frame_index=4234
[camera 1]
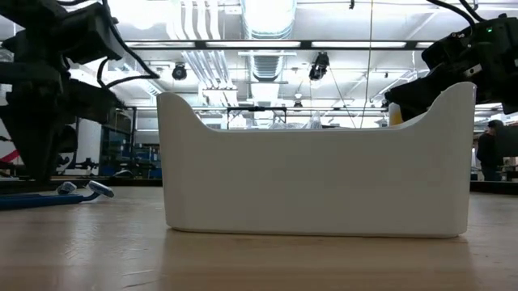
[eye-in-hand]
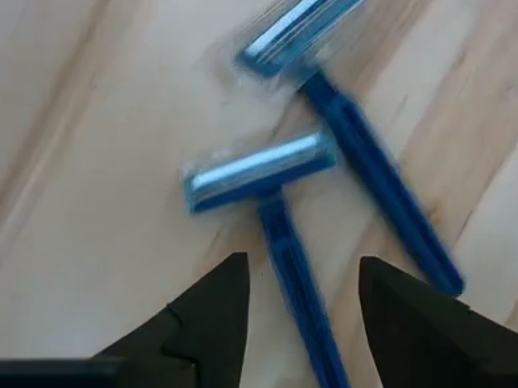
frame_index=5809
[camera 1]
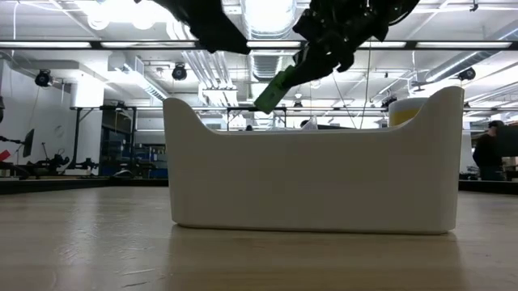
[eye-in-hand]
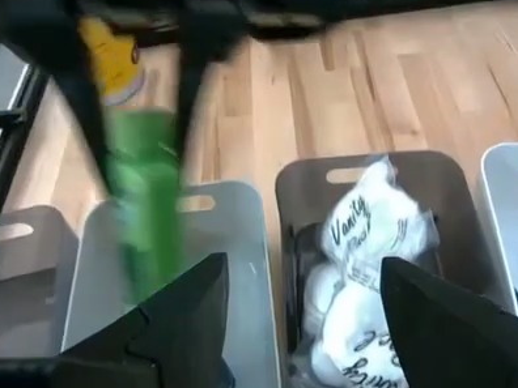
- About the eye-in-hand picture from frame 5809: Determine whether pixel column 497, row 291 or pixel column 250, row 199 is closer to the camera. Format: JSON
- {"value": "pixel column 497, row 291"}
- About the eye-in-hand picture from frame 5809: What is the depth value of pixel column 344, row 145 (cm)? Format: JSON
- {"value_cm": 43.7}
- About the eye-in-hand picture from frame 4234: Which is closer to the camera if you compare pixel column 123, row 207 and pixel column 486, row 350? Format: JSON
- {"value": "pixel column 486, row 350"}
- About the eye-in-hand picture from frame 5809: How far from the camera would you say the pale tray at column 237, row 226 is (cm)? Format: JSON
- {"value_cm": 37.4}
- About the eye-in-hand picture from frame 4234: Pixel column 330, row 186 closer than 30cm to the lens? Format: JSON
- {"value": true}
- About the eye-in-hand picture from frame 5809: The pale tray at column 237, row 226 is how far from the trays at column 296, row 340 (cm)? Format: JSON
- {"value_cm": 11.5}
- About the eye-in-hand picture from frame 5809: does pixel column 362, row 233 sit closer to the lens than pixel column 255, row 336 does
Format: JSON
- {"value": true}
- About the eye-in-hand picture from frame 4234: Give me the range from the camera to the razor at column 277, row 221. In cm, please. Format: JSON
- {"value_cm": 12.5}
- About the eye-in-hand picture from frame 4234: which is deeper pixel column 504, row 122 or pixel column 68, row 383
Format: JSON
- {"value": "pixel column 504, row 122"}
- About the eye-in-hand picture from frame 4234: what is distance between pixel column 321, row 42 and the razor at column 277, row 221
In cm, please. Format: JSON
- {"value_cm": 5.4}
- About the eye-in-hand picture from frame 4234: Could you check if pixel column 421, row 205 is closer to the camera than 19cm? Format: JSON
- {"value": true}
